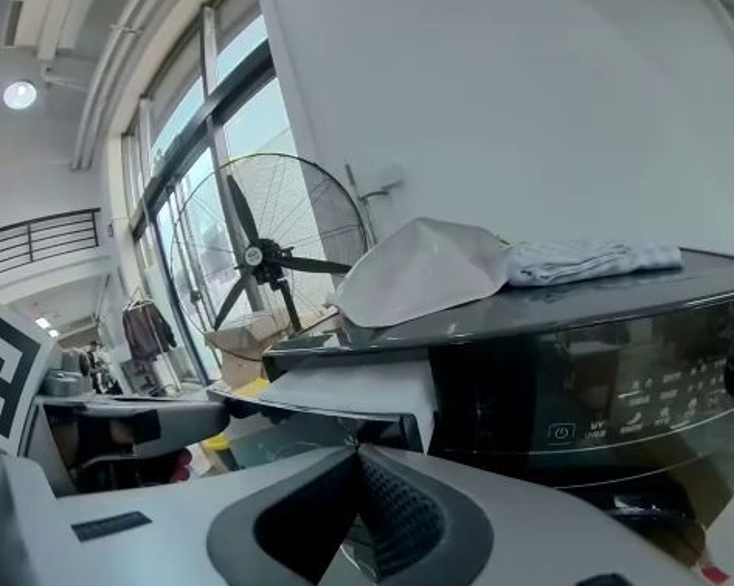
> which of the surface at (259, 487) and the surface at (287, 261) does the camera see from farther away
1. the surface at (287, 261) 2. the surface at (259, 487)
1
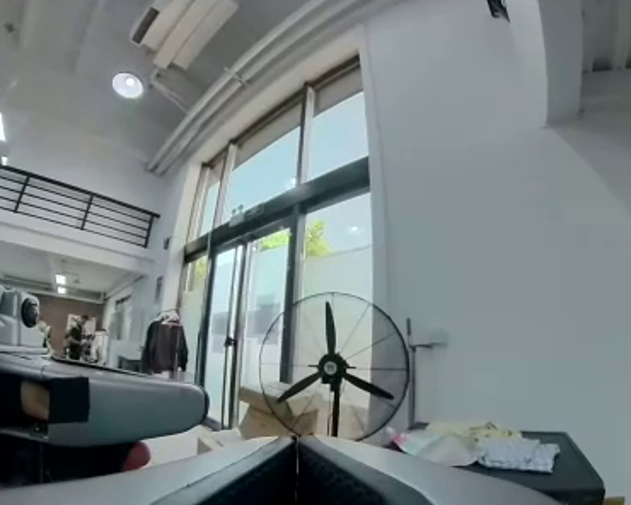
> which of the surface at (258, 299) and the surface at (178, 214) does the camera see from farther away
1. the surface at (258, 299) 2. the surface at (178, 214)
2
